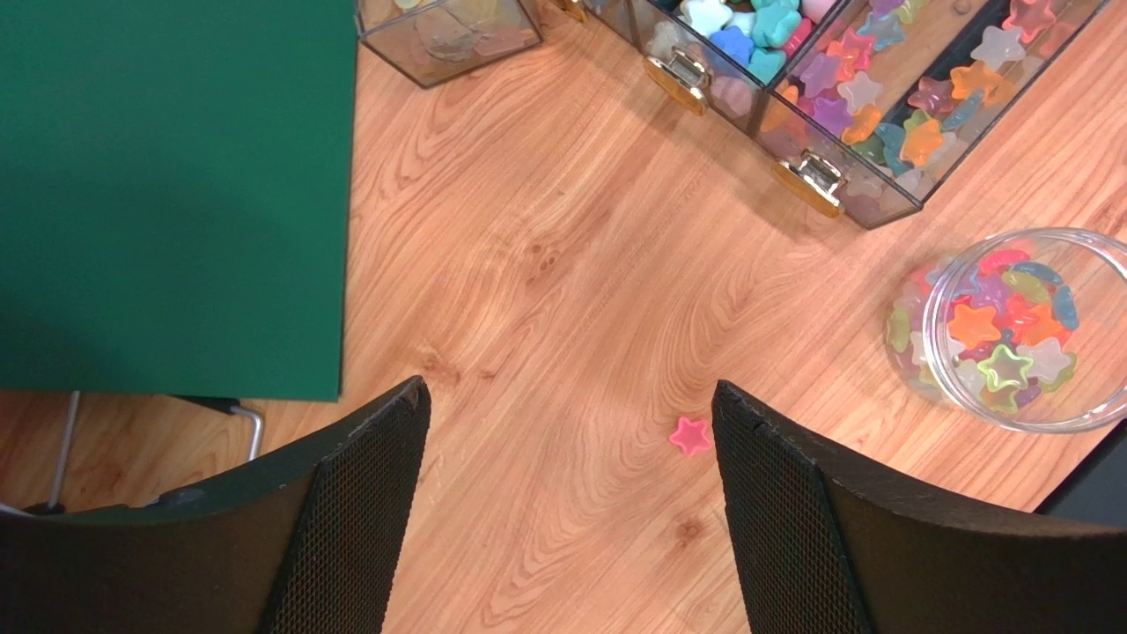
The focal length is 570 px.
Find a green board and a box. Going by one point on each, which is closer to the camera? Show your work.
Green board: pixel (178, 99), depth ≈ 34.4 cm
Box: pixel (436, 38), depth ≈ 29.4 cm
Depths: 29.4 < 34.4
Answer: box
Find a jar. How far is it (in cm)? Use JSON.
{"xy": [975, 291], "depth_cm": 23.8}
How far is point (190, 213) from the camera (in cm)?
34.5
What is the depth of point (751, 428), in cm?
11.7
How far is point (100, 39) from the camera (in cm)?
34.0
